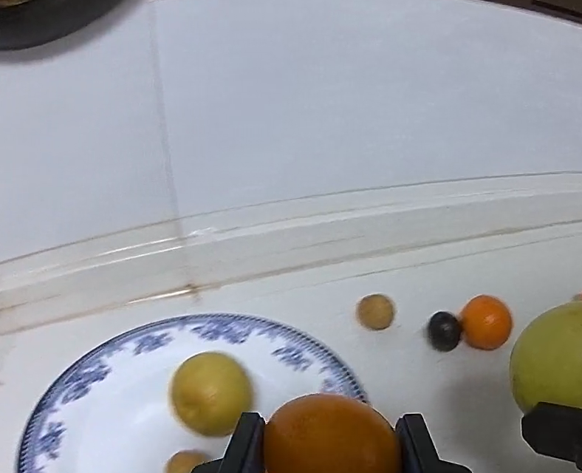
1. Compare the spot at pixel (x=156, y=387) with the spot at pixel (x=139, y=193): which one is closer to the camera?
spot at pixel (x=156, y=387)
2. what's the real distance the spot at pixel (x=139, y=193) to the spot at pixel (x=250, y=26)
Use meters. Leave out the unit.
0.158
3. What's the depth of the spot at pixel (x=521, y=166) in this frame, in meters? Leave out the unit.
0.452
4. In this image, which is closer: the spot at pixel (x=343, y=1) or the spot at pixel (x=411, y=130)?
spot at pixel (x=343, y=1)
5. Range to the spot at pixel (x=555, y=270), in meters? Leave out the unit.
0.397
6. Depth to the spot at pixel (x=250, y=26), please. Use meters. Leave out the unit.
0.323
